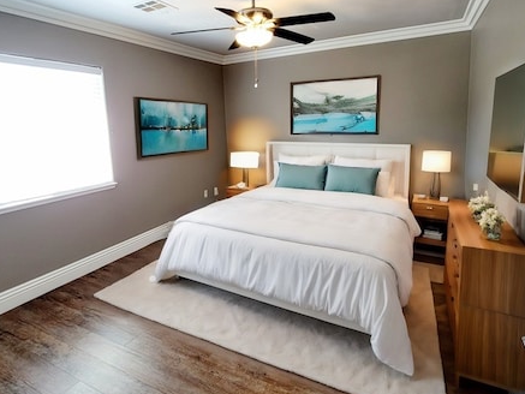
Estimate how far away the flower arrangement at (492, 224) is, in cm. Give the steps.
Edges: (491, 207), (491, 240)
Actual size ≈ 17.8 cm
Size in pixels = 240 - 207 = 33 px
Focal length ≈ 310 px
Distance = focal length * actual size / size in pixels = 310 * 17.8 / 33 = 167.2 cm
